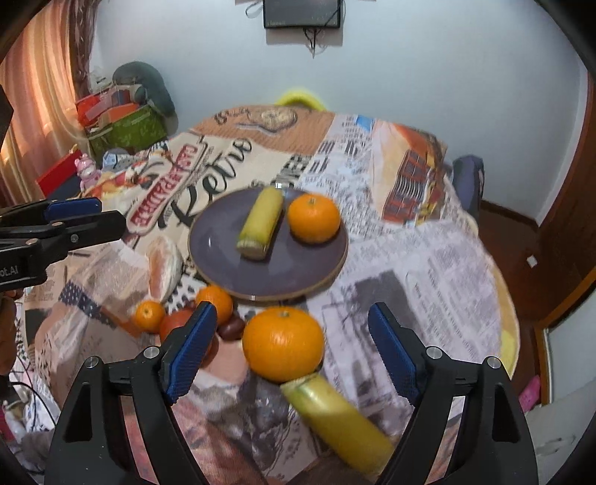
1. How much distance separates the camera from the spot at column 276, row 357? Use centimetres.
Close to 15.3 centimetres.
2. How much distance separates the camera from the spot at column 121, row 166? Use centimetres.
Close to 58.4 centimetres.
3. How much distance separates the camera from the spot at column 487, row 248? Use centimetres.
Close to 105.3 centimetres.
